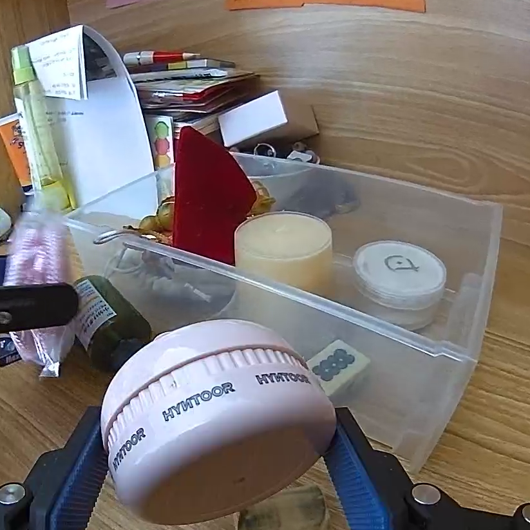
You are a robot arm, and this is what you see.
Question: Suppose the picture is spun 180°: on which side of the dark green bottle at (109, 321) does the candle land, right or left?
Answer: left

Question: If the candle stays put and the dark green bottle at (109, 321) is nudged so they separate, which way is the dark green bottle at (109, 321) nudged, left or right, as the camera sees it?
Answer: left

